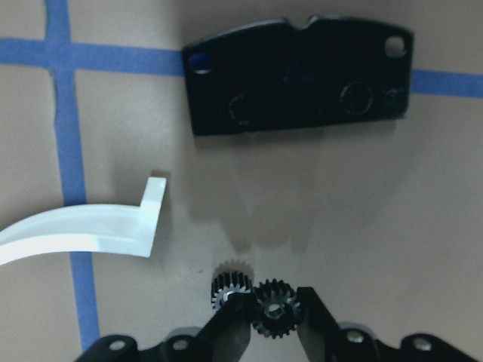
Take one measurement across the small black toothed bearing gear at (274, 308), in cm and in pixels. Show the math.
Actual span ~ 1.8 cm
Edges: (255, 308), (301, 309)
Span in pixels = sqrt((301 - 255)**2 + (309 - 308)**2) = 46 px
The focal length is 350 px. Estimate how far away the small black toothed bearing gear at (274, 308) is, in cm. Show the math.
Distance = focal length * actual span / span in pixels = 350 * 1.8 / 46 = 13.7 cm
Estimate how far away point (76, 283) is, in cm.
17.0
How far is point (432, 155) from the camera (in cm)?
16.3
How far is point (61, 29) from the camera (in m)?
0.130
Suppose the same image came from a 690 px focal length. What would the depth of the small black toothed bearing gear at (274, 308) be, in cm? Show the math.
Distance = focal length * actual span / span in pixels = 690 * 1.8 / 46 = 27.0 cm
